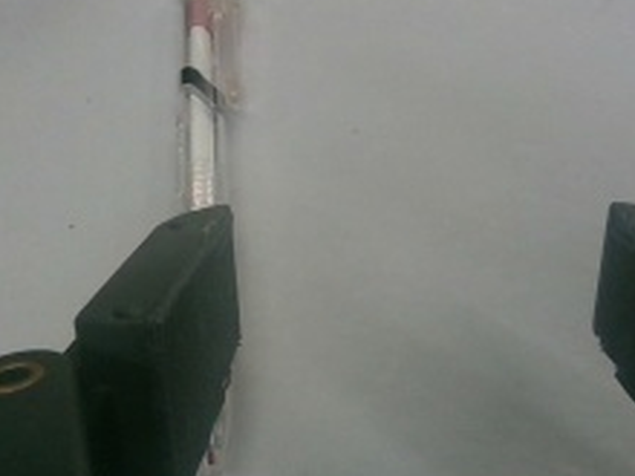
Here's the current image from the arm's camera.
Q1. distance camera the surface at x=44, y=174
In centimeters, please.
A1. It's 16.1 centimeters away.

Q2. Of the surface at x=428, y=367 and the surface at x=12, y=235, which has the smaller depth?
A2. The surface at x=428, y=367 is closer.

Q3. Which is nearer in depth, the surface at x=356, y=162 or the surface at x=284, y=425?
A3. The surface at x=284, y=425 is in front.

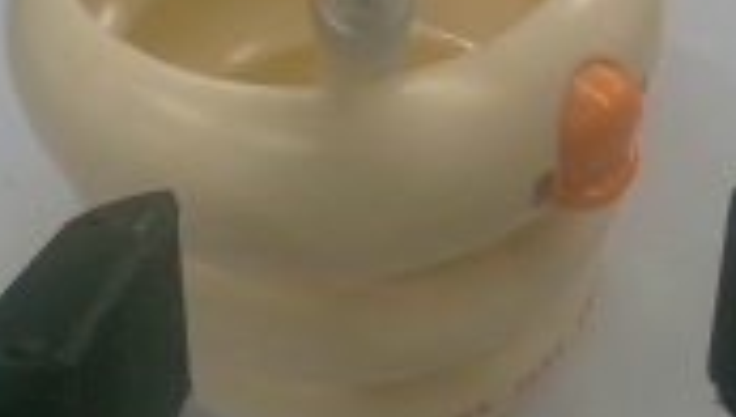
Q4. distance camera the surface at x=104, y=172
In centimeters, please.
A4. It's 13.4 centimeters away.

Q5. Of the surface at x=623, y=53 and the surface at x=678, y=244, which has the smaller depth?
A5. The surface at x=623, y=53 is closer.

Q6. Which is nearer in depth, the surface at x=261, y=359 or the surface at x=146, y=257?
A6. The surface at x=146, y=257 is in front.

